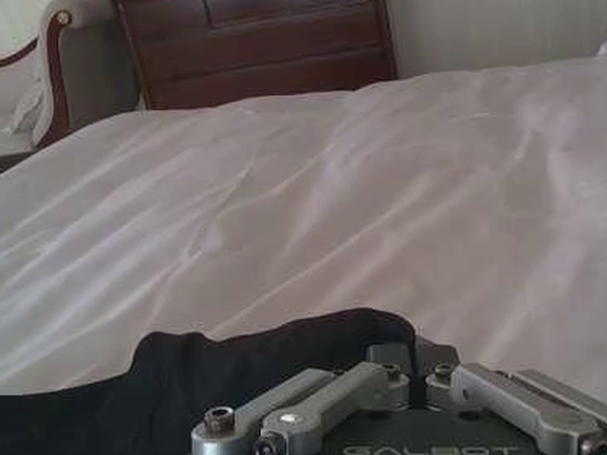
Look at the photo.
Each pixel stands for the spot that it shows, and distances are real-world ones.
Prompt: Pixel <444, 157> is how far from pixel <156, 28>? Answer in a sentence.
Response: As the crow flies, pixel <156, 28> to pixel <444, 157> is 2.30 m.

Prompt: Pixel <138, 295> is how far from pixel <204, 13>? Answer in a sentence.
Response: As the crow flies, pixel <204, 13> to pixel <138, 295> is 2.36 m.

Prompt: Pixel <272, 93> is how far from pixel <123, 8>? Answer in a sentence.
Response: As the crow flies, pixel <123, 8> to pixel <272, 93> is 0.72 m.

Prompt: Tell me if pixel <138, 295> is nearer to the camera than 1 m. Reply YES or NO.
Response: YES.

Prompt: Of the two, pixel <444, 157> and pixel <232, 83>, which is closest to the camera? Answer in a sentence.
Response: Comparing pixel <444, 157> and pixel <232, 83>, the smaller distance from the camera belongs to pixel <444, 157>.

